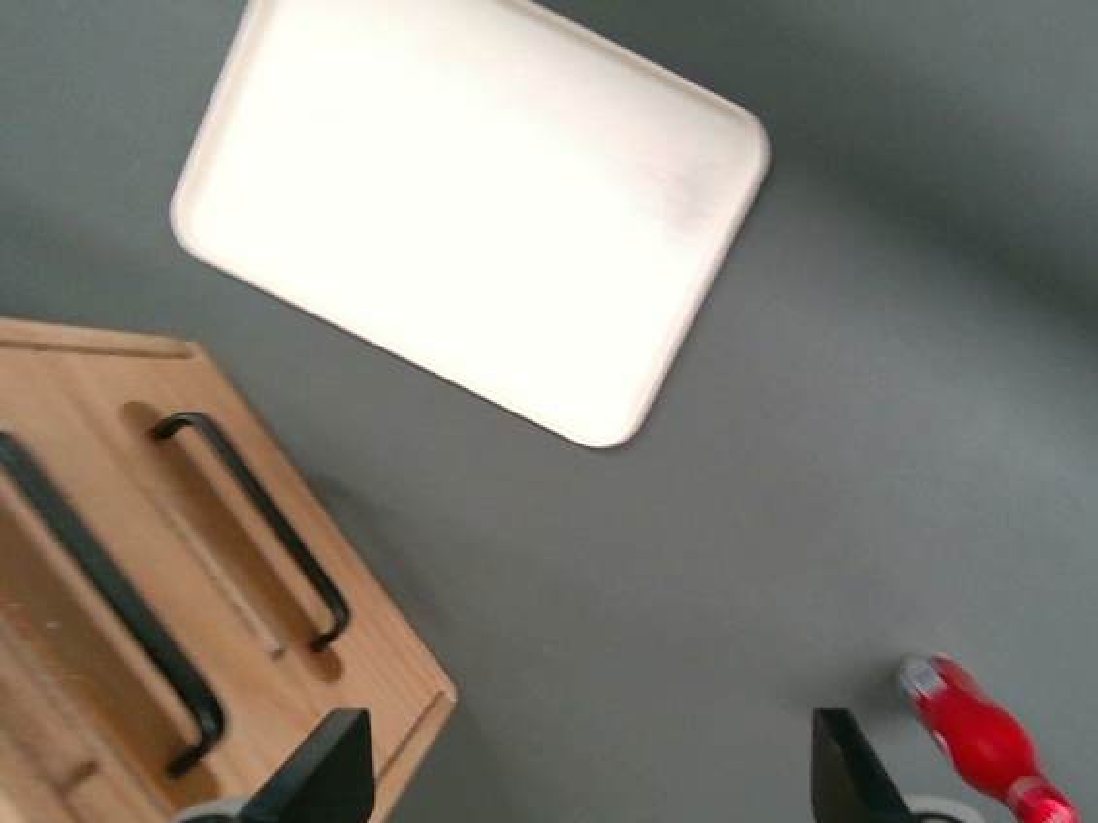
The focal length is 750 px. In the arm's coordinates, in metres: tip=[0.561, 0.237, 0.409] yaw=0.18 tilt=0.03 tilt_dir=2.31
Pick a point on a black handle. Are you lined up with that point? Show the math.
Black handle: pixel (20, 464)
Going straight down, the gripper lands at: (629, 478)
Offset right in the image ≈ -0.241 m
Offset up in the image ≈ 0.045 m
Image right, in the arm's axes = (cos(yaw), sin(yaw)) = (cos(0.18), sin(0.18)) = (0.984, 0.179)
Image up, in the arm's axes = (-sin(yaw), cos(yaw)) = (-0.179, 0.984)
Move = offset right * image right + offset up * image up = -0.241 * (0.984, 0.179) + 0.045 * (-0.179, 0.984) = (-0.245, 0.001) m
New position = tip + move = (0.561, 0.237) + (-0.245, 0.001) = (0.316, 0.238) m
Length of the move = sqrt((-0.245)^2 + 0.001^2) = 0.245 m
Lined up (within 0.02 m)? 0.245 >= 0.02, so no
